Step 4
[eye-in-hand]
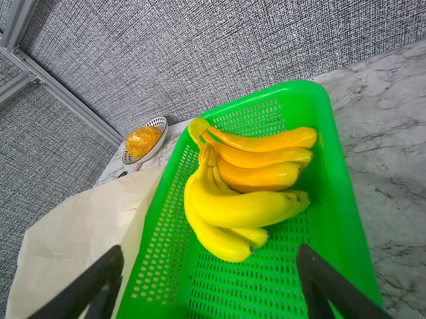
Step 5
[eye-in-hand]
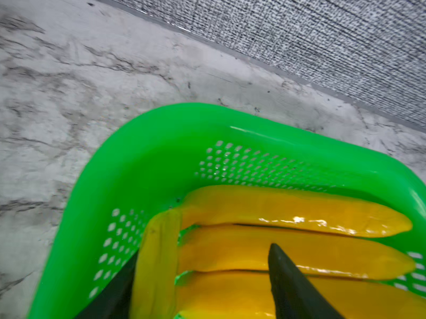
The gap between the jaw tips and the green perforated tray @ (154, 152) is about 63 mm.
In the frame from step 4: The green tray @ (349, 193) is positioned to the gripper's right.
